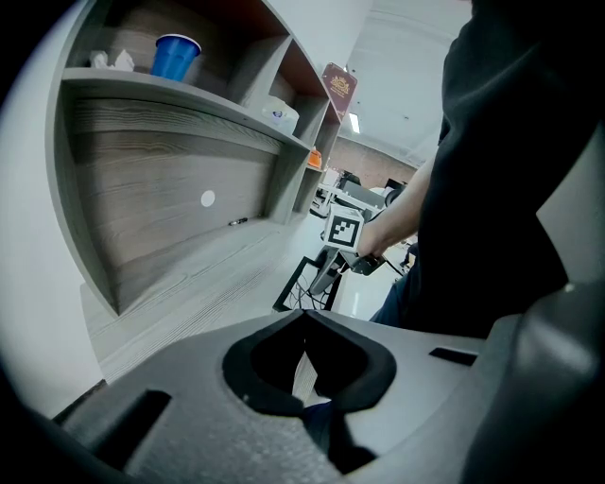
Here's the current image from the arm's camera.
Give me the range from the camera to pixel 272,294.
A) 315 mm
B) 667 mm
A) 315 mm
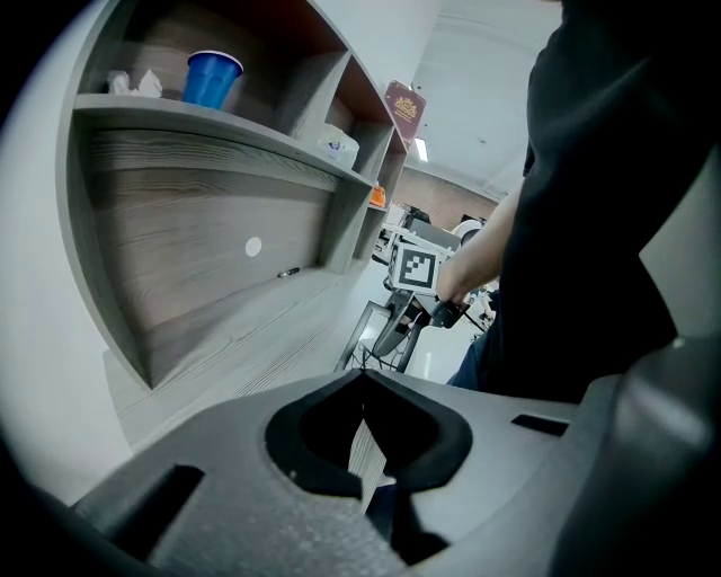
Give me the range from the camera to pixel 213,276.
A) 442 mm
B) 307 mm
B) 307 mm
